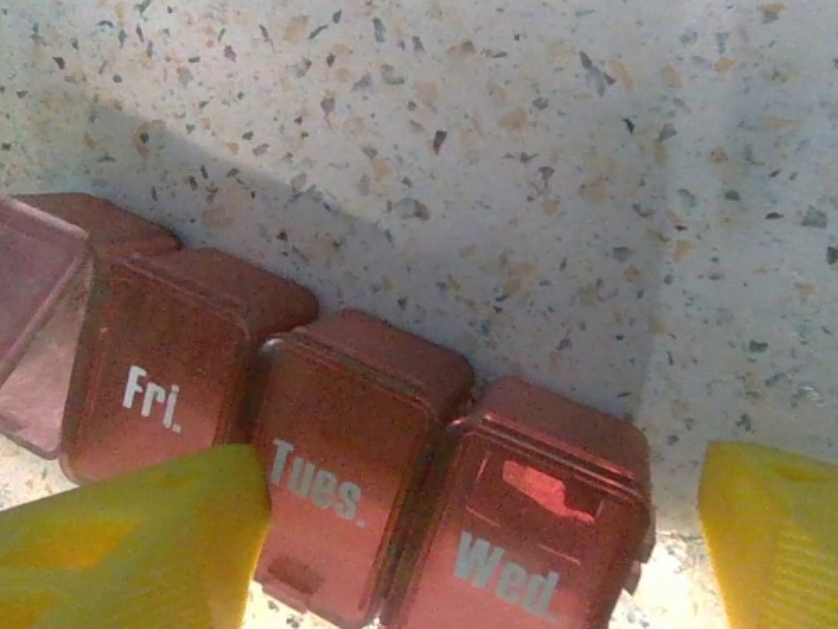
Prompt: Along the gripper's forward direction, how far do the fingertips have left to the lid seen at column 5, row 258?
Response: Around 1.7 cm.

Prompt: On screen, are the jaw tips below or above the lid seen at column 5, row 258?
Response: Below.

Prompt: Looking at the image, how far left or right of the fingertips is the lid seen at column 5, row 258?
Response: Left by 7.1 cm.

